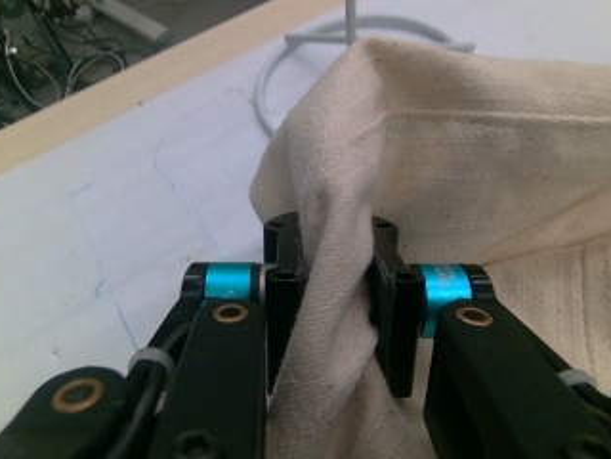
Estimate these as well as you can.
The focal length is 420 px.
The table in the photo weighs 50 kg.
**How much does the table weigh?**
The table weighs 50 kg.

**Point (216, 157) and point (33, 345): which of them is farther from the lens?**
point (216, 157)

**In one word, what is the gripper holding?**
Fabric

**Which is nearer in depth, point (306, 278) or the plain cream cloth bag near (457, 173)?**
point (306, 278)

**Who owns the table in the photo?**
Can't tell from the photo

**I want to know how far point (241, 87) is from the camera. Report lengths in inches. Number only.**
10.6

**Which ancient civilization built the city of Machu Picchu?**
Machu Picchu was built by the Inca.

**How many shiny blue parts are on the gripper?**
Two

